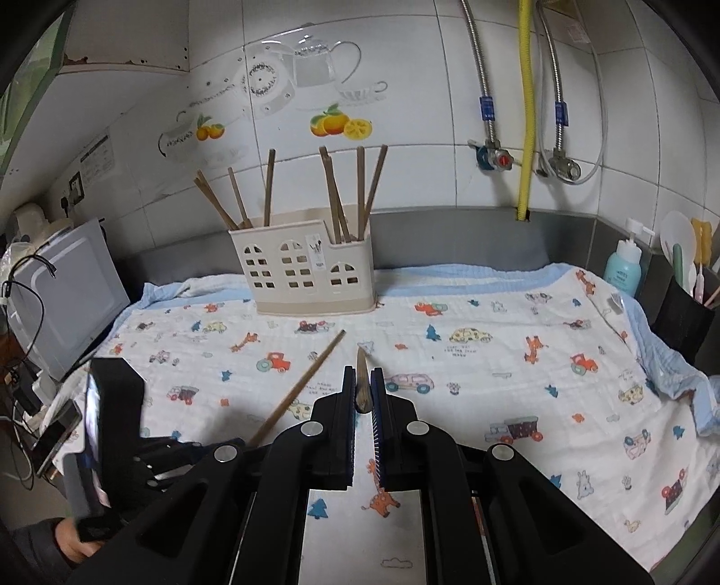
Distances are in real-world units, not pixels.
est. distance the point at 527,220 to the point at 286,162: 17 inches
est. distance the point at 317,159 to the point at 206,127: 9 inches
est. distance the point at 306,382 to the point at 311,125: 15 inches
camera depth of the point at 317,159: 16 inches
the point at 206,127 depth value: 15 inches
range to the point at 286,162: 16 inches
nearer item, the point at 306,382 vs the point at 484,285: the point at 306,382
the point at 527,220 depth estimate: 16 inches
